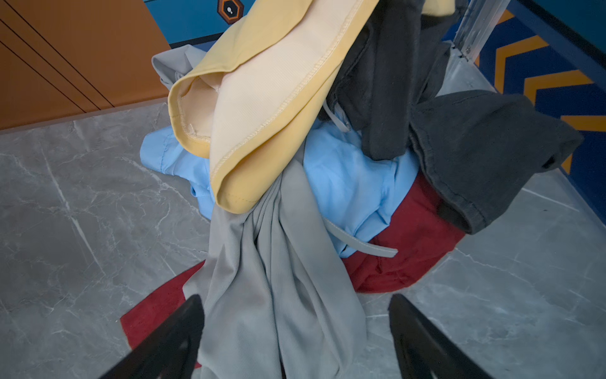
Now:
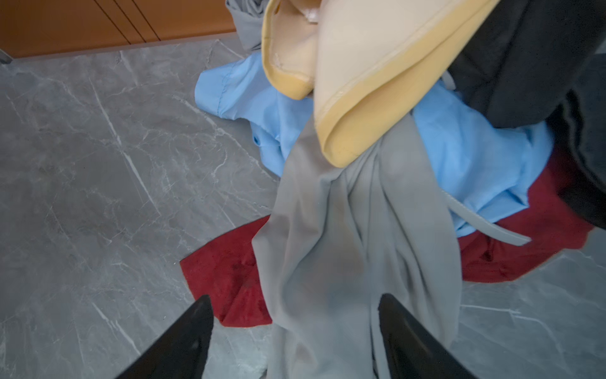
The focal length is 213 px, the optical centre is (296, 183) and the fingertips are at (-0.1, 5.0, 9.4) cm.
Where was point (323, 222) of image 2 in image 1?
[237, 261]
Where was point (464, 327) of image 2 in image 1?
[375, 336]
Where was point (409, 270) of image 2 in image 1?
[309, 295]
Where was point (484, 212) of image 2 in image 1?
[360, 234]
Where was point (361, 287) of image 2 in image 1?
[267, 316]
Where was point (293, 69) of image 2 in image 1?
[205, 135]
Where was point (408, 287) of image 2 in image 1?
[310, 310]
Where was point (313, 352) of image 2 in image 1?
out of view
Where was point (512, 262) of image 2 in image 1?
[407, 270]
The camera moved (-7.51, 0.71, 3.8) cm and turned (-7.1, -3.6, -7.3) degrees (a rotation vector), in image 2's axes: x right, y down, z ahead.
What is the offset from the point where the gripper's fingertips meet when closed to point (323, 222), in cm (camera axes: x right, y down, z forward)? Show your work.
Same point in image 1: (237, 261)
Lens distortion: small
Without the rotation = (237, 261) rotated by (7.1, 3.6, 7.3) degrees = (246, 225)
Disparity in x = 246 - 323 = -77 px
Pixels from centre = 246 - 296 = -50 px
Depth = (focal length × move right - pixels from centre × move ahead) / disparity = (213 × (-7.51) - (-50) × 3.8) / (-77) = (-1599.63 - (-190)) / (-77) = -1409.63 / (-77) = 18.3 cm
Right of the camera ≈ 2.3 cm
Down from the camera ≈ 3.2 cm
From the fingertips = (right, down, depth) - fingertips = (2.3, 3.2, 18.3) - (-0.1, 5.0, 9.4) = (2.4, -1.8, 8.9) cm
Between the fingers? no
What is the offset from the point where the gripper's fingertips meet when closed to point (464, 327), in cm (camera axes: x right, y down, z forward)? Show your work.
Same point in image 1: (375, 336)
Lens distortion: small
Without the rotation = (375, 336) rotated by (7.1, 3.6, 7.3) degrees = (366, 311)
Disparity in x = 366 - 464 = -98 px
Pixels from centre = 366 - 296 = 70 px
Depth = (focal length × move right - pixels from centre × move ahead) / disparity = (213 × (-7.51) - 70 × 3.8) / (-98) = (-1599.63 - 266) / (-98) = -1865.63 / (-98) = 19.0 cm
Right of the camera ≈ 15.0 cm
Down from the camera ≈ 12.1 cm
From the fingertips = (right, down, depth) - fingertips = (15.0, 12.1, 19.0) - (-0.1, 5.0, 9.4) = (15.1, 7.1, 9.6) cm
Between the fingers? no
